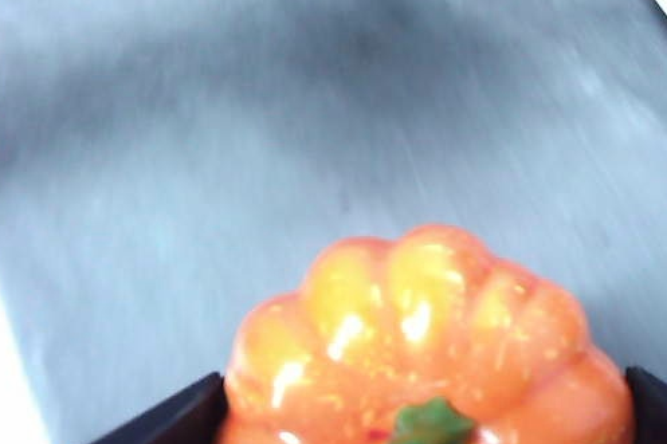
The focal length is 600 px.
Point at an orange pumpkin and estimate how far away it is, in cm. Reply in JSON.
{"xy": [430, 413], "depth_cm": 9.7}
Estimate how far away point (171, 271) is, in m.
0.267
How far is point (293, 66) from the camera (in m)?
0.295
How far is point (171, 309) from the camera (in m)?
0.262
